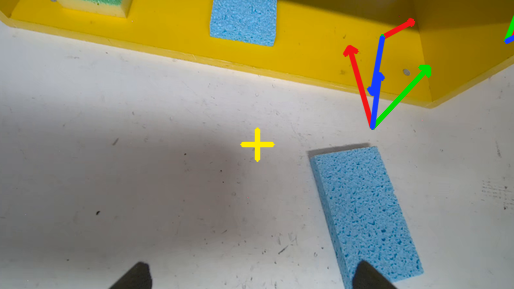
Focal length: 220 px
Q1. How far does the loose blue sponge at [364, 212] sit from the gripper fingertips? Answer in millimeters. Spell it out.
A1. One hundred sixty-five millimetres

